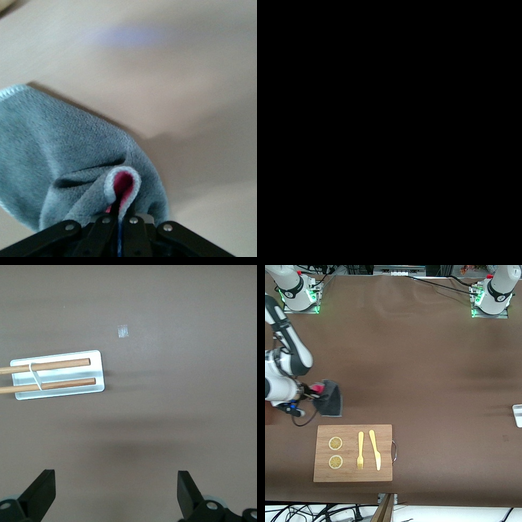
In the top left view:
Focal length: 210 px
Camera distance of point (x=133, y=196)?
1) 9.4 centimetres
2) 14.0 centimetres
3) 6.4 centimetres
2)
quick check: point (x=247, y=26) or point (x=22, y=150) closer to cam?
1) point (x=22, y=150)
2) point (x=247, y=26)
2)
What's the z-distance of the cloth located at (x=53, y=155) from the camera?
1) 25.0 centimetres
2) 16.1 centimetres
2)
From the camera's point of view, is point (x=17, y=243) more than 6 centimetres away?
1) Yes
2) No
1)
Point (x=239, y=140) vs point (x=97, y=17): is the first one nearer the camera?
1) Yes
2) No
2)
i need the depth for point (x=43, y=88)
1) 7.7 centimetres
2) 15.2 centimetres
2)
